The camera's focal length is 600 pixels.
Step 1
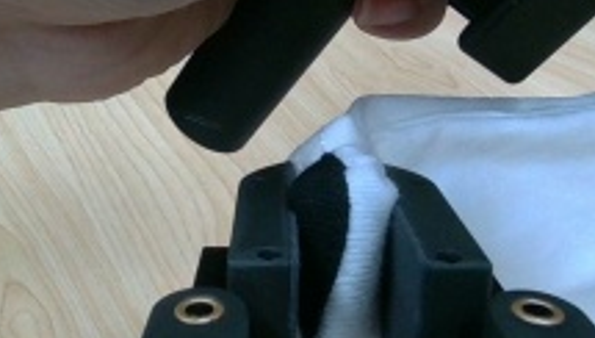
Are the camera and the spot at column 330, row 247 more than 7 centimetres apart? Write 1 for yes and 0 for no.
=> 1
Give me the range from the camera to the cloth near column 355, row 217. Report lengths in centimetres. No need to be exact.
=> 11 centimetres
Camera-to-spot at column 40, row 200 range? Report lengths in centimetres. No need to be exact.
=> 33 centimetres
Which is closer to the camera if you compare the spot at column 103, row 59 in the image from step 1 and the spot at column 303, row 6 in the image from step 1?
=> the spot at column 103, row 59 in the image from step 1
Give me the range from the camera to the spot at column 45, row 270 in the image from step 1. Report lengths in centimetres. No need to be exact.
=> 29 centimetres
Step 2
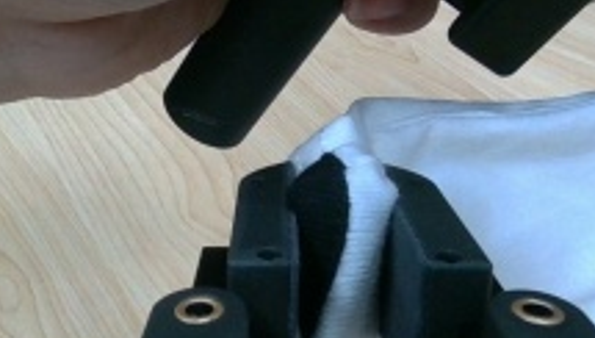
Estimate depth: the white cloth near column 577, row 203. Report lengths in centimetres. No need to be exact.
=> 14 centimetres
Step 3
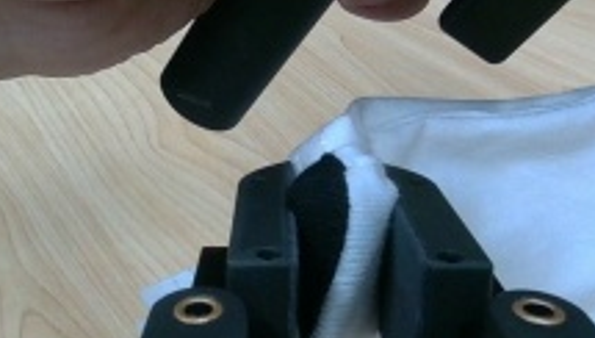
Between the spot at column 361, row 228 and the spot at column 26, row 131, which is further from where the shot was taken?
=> the spot at column 26, row 131
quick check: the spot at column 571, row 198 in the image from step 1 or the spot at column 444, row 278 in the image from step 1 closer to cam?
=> the spot at column 444, row 278 in the image from step 1
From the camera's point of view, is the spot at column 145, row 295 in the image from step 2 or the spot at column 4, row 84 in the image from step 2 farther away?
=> the spot at column 145, row 295 in the image from step 2
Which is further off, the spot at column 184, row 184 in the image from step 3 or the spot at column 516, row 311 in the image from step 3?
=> the spot at column 184, row 184 in the image from step 3
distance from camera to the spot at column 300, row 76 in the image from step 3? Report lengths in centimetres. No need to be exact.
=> 35 centimetres
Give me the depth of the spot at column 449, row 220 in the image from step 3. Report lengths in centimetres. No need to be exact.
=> 10 centimetres
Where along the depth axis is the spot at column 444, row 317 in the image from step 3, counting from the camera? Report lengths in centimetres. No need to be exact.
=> 9 centimetres
